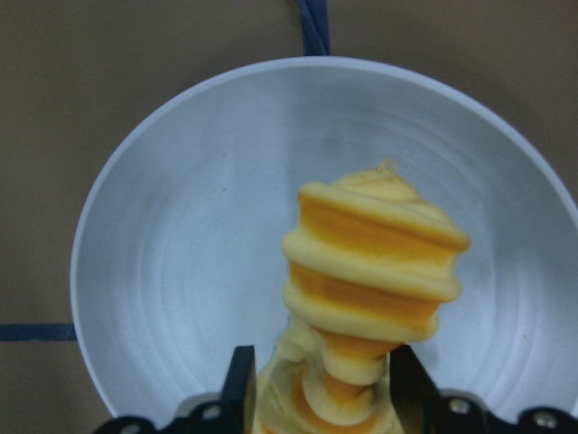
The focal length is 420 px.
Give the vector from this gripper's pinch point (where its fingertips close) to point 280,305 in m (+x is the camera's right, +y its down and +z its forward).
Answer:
(-0.016, -0.018, 0.027)

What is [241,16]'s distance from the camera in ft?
0.529

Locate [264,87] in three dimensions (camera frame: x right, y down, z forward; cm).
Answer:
(-0.9, -4.5, 14.6)

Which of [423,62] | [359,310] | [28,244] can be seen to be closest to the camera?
[359,310]

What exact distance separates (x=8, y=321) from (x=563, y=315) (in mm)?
262

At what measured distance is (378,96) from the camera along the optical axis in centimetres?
15.3

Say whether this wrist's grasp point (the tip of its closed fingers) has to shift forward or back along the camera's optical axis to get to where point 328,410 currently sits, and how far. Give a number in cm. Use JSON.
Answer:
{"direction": "back", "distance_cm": 1.8}

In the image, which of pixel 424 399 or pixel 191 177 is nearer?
pixel 424 399

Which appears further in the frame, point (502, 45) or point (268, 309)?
point (268, 309)

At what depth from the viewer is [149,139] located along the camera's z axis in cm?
15.4

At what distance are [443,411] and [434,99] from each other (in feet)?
0.344

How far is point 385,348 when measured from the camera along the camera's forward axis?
0.433ft

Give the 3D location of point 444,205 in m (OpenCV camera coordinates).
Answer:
(0.060, -0.004, 0.164)

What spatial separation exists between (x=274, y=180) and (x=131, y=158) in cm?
5.5

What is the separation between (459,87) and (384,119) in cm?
2.9

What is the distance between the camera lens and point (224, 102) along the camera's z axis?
15.0 centimetres

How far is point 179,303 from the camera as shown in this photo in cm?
19.5

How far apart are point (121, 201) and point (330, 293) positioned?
94 mm

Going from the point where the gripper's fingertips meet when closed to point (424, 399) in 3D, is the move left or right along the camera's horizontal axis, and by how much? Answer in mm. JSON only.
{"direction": "right", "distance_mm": 25}

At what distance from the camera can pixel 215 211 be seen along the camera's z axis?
0.180 metres

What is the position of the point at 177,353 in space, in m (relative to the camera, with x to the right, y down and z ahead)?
(-0.054, 0.065, 0.199)

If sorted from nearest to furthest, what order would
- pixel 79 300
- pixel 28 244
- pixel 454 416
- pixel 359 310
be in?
pixel 454 416
pixel 359 310
pixel 79 300
pixel 28 244

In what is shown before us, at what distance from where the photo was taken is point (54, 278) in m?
0.209

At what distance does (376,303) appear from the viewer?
128 mm

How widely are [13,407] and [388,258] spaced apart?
0.775 feet

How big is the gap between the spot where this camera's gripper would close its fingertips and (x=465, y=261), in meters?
0.071

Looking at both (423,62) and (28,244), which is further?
(28,244)
